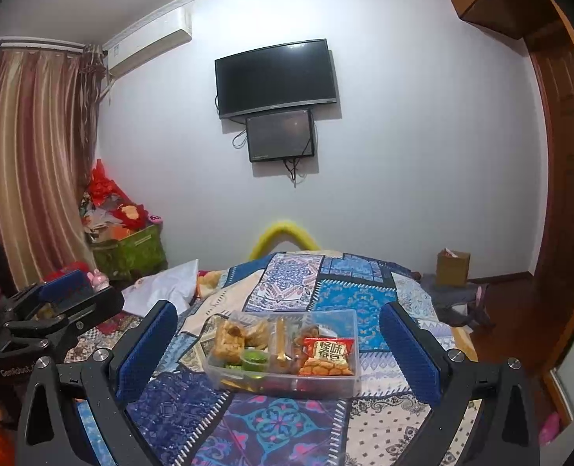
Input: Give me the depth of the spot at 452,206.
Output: 1.3m
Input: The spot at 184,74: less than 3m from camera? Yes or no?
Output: yes
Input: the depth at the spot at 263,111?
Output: 1.3m
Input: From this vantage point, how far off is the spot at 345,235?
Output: 1.5m
